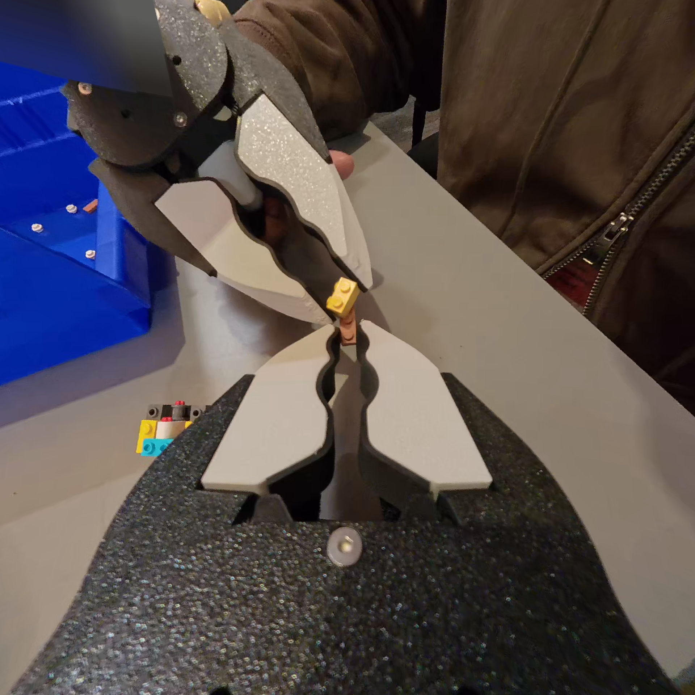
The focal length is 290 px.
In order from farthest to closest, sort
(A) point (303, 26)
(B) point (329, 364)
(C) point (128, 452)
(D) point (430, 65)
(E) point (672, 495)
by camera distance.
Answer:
(D) point (430, 65) → (A) point (303, 26) → (C) point (128, 452) → (E) point (672, 495) → (B) point (329, 364)

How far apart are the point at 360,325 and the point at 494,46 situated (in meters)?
0.219

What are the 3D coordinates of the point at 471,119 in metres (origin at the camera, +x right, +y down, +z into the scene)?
(0.097, -0.178, 0.228)

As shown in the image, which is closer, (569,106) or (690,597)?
(690,597)

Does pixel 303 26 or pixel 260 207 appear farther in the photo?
pixel 303 26

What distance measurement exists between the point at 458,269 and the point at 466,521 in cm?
18.3

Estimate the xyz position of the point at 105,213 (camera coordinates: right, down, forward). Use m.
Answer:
(-0.156, -0.087, 0.188)

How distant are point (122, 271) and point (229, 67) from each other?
115 mm

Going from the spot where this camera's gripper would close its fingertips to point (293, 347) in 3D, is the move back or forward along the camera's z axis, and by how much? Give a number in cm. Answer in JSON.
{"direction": "back", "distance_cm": 3.6}

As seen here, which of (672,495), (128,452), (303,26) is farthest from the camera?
(303,26)

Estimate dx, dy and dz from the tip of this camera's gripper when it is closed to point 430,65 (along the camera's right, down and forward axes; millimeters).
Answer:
(79, -257, 132)

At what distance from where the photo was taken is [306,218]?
0.127 m

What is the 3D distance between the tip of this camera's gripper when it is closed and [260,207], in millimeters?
93

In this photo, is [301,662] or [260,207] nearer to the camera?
[301,662]

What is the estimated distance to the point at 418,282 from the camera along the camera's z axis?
0.204 m

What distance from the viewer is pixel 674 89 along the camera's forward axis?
5.46 inches

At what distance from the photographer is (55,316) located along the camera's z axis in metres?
0.162

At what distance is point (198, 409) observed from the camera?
149 millimetres

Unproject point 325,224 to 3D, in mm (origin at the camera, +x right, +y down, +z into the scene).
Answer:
(-9, -54, 127)

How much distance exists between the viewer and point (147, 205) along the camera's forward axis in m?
0.129

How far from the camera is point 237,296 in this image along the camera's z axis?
0.213m

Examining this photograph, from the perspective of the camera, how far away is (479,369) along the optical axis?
170mm

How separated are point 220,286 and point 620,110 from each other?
0.264 metres

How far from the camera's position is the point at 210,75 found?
120 millimetres

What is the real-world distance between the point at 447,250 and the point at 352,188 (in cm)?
10.8

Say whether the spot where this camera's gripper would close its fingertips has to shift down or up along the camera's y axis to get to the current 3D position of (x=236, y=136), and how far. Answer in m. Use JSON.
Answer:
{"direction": "up", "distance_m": 0.082}

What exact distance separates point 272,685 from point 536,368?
17.8cm
